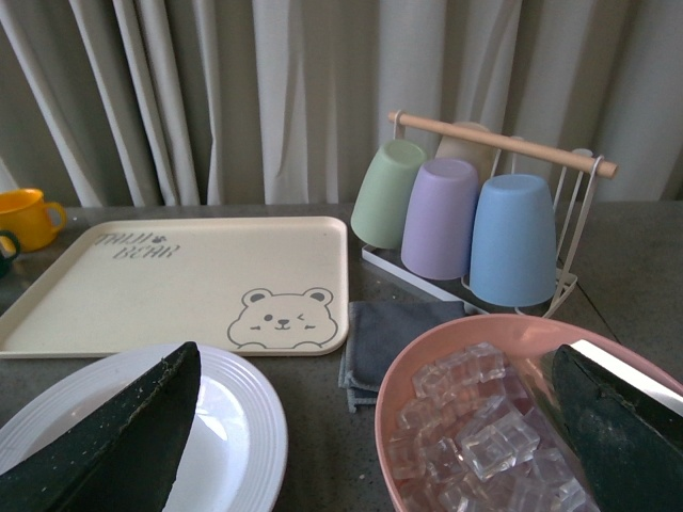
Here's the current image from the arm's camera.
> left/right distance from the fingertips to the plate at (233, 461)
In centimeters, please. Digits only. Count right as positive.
-8.9
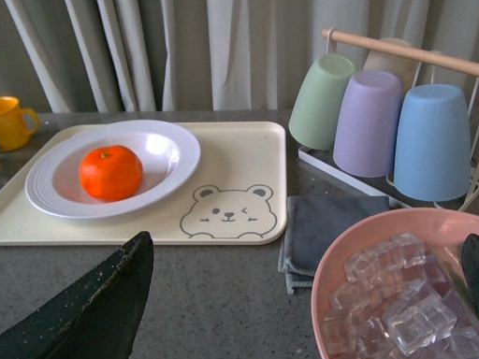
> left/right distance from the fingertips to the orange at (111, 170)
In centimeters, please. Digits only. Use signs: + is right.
-20.5
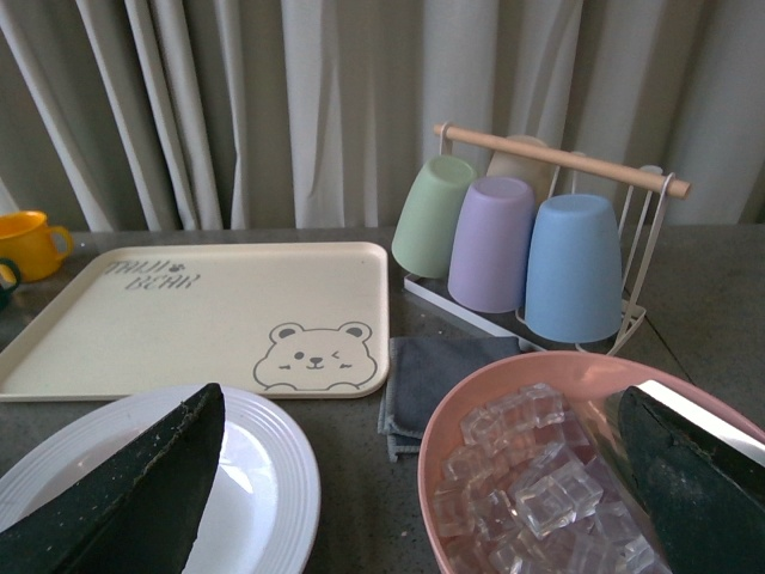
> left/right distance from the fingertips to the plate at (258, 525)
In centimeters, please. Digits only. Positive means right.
-8.9
